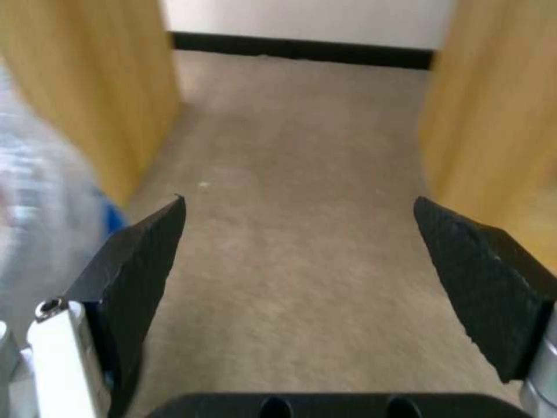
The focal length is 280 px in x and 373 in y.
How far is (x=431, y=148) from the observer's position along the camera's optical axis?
58.6 centimetres

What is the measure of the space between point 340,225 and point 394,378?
0.224 m

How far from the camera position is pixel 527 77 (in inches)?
12.66

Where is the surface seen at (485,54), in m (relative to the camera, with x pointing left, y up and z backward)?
(-0.307, 0.172, -0.409)

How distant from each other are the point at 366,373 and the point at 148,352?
12.96 inches

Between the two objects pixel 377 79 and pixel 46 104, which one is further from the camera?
pixel 377 79

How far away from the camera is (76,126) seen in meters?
0.462

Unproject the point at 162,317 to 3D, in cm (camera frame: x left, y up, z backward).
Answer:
(18.9, -13.3, -45.6)

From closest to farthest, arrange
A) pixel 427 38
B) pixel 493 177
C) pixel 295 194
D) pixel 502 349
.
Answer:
pixel 502 349 → pixel 493 177 → pixel 295 194 → pixel 427 38

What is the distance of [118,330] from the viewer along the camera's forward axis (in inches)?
3.07

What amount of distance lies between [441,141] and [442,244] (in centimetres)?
51.5

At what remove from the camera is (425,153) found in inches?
24.22

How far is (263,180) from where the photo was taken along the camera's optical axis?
636 millimetres

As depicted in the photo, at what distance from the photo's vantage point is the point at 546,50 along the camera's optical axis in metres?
0.297

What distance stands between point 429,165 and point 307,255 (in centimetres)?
30.7

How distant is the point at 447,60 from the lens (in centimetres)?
53.6

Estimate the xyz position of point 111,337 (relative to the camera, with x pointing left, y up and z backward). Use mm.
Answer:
(45, -26, -75)

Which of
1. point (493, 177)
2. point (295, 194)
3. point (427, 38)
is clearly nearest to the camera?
point (493, 177)

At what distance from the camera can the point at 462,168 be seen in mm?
458

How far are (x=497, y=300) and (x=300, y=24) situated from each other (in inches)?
36.73

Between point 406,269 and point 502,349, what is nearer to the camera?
point 502,349

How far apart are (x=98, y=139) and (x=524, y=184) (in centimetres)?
65.4

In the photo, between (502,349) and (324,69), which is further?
(324,69)
